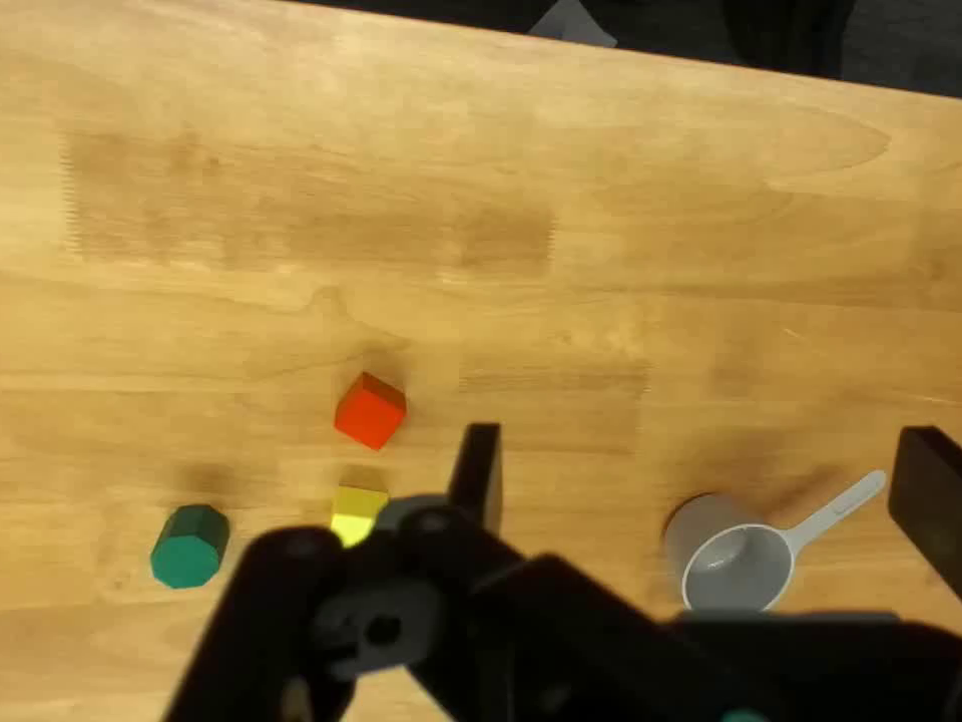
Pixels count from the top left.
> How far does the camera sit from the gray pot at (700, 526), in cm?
around 53.1 centimetres
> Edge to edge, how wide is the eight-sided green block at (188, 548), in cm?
around 3.9 centimetres
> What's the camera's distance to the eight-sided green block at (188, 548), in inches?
around 17.4 inches
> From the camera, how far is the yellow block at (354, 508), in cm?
around 47.6 centimetres
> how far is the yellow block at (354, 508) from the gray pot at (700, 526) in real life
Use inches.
around 9.5 inches
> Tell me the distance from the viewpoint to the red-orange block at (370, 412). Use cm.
around 44.9 centimetres
